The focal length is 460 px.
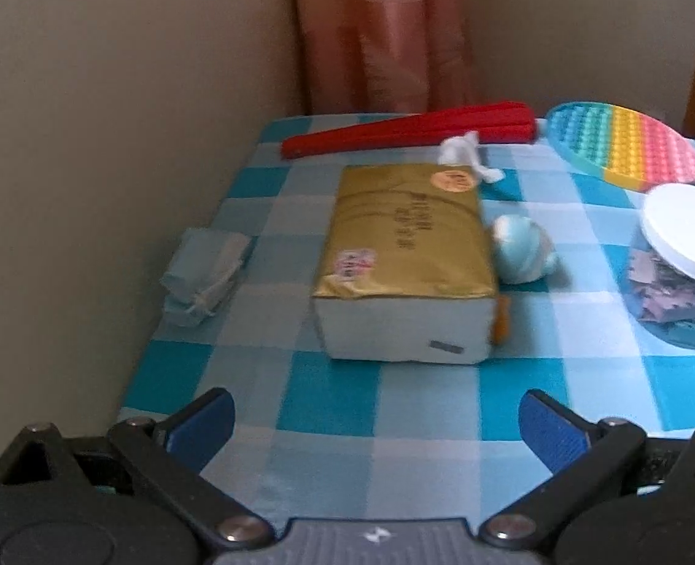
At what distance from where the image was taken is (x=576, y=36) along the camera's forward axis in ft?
3.136

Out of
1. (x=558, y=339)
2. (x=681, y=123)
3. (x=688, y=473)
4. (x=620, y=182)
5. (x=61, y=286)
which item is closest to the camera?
(x=688, y=473)

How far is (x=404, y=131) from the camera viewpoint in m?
0.466

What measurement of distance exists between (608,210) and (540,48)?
881mm

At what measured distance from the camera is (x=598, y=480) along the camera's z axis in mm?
66

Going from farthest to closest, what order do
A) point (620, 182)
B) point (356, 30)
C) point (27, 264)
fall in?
point (356, 30), point (620, 182), point (27, 264)

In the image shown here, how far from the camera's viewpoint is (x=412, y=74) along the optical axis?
1.826 ft

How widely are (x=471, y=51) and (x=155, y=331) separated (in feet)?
3.515

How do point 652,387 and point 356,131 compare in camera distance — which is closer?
point 652,387

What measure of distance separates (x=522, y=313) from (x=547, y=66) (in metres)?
1.037

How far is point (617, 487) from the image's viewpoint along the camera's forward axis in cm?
7.2

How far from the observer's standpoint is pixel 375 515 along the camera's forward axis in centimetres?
20.6

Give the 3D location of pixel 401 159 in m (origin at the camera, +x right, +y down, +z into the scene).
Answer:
(0.054, -0.123, 0.447)

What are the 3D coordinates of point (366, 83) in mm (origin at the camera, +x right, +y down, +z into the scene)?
(25, -297, 639)

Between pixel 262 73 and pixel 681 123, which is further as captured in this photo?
pixel 681 123

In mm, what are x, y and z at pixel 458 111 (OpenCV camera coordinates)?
(122, -191, 474)

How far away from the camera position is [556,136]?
449 millimetres

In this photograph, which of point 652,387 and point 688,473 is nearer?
point 688,473

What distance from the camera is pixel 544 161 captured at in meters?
0.430

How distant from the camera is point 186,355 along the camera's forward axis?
293 millimetres

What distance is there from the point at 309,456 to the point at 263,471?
0.087 feet

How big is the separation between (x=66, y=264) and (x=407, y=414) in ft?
0.693

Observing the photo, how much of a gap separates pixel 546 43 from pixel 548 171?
82.9cm
